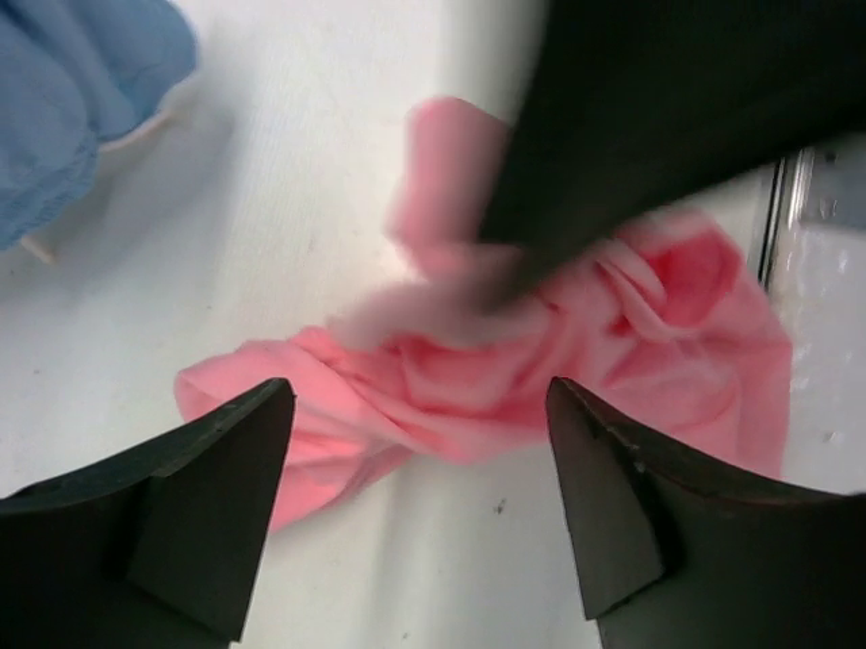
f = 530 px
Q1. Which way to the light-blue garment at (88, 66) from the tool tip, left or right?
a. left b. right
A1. a. left

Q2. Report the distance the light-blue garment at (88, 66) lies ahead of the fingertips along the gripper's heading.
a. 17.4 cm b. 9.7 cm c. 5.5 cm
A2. a. 17.4 cm

